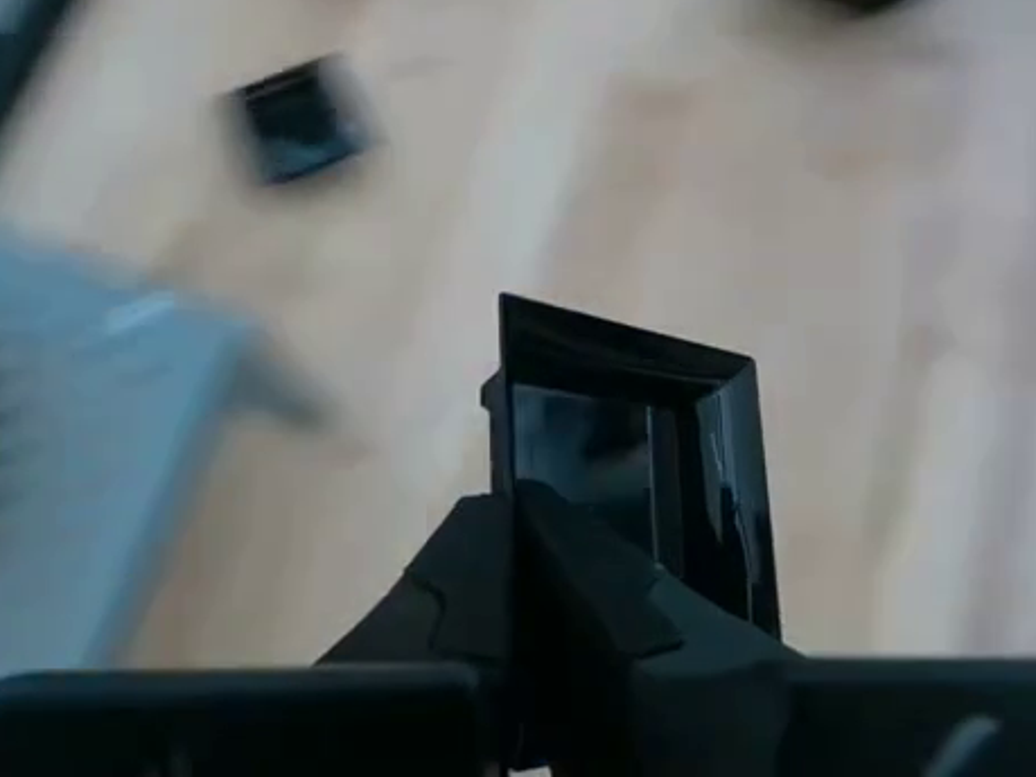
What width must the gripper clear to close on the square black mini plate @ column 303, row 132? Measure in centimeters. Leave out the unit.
5.6
